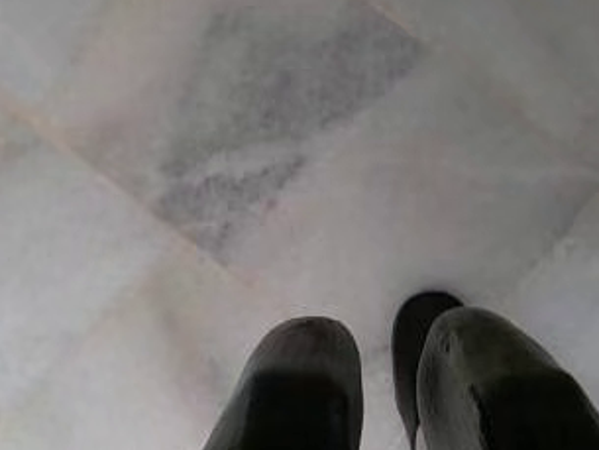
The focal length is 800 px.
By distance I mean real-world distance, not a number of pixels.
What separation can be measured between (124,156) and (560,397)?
0.66m

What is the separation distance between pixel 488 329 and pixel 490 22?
2.016 ft

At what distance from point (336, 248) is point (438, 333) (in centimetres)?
57.3

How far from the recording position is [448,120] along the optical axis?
2.165 ft

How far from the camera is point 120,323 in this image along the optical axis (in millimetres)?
697

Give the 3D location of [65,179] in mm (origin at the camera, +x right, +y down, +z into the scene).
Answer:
(-207, -39, 713)

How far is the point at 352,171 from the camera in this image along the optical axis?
2.197 feet

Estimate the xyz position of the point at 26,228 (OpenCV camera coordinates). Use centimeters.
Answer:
(-24.4, 0.4, 71.7)

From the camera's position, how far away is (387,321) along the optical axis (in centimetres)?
65.8

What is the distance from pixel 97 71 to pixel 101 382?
0.27 metres

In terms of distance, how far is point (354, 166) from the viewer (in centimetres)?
67.0

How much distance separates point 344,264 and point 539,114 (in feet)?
0.66

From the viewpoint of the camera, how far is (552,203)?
64.3 centimetres

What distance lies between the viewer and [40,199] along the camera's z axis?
71.6cm

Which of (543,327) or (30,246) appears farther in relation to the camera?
(30,246)

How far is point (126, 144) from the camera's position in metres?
0.70

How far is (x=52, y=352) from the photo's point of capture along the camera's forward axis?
2.316 ft

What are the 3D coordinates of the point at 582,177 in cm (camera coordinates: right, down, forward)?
(23.1, -3.8, 64.1)

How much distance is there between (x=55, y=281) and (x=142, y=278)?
0.08m
